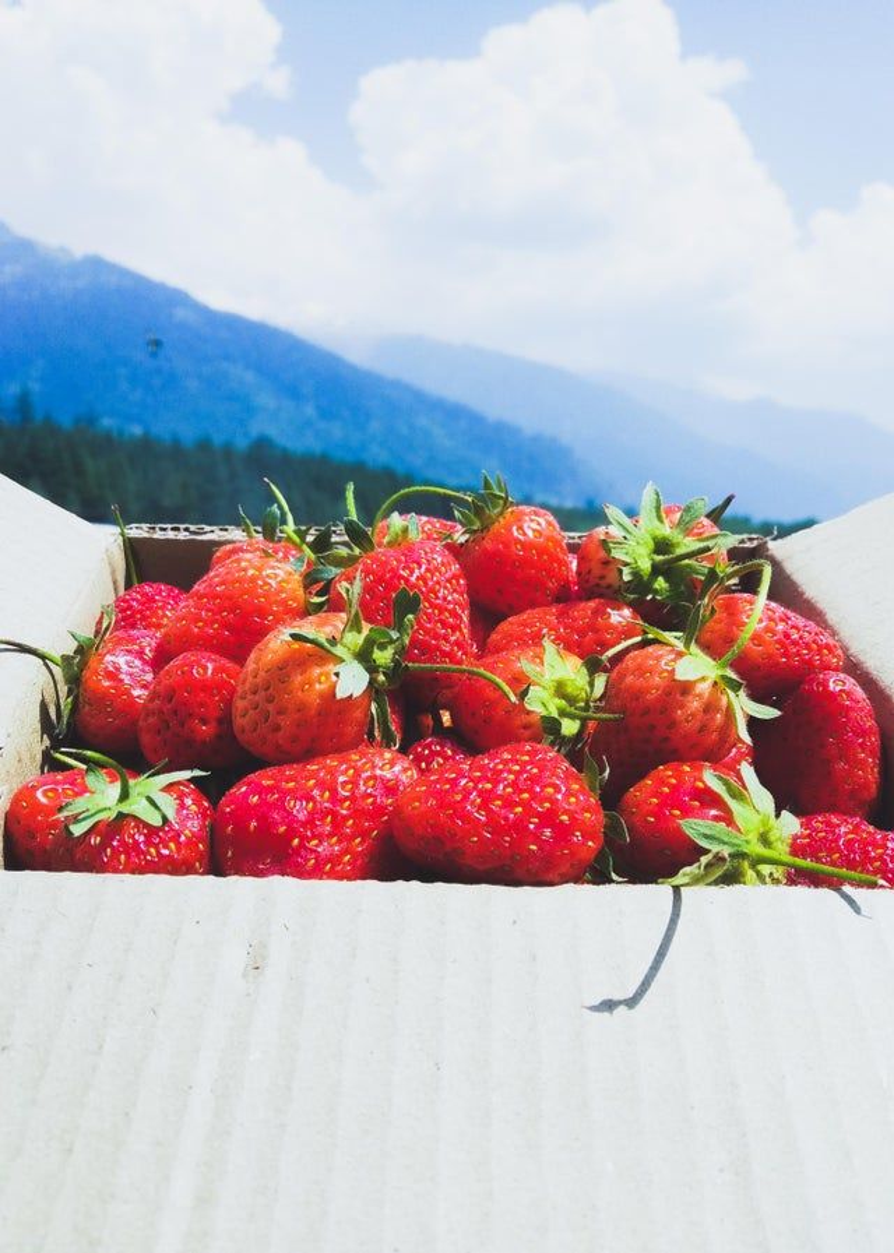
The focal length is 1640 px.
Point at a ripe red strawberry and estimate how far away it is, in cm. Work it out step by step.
Position in the image: (502, 817)
Edge pixels: (393, 820), (602, 817)
Size in pixels = √((602 − 393)² + (820 − 817)²) = 209 px
True size ≈ 4.2 cm
Depth = focal length × true size / size in pixels = 1640 × 4.2 / 209 = 33.0 cm
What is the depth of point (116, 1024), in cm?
27.8
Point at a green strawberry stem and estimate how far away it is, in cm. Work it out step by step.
Position in the image: (808, 865)
Edge pixels: (742, 850), (877, 882)
Size in pixels = √((877 − 742)² + (882 − 850)²) = 139 px
True size ≈ 2.7 cm
Depth = focal length × true size / size in pixels = 1640 × 2.7 / 139 = 31.9 cm
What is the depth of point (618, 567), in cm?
40.0
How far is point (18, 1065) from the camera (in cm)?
27.4
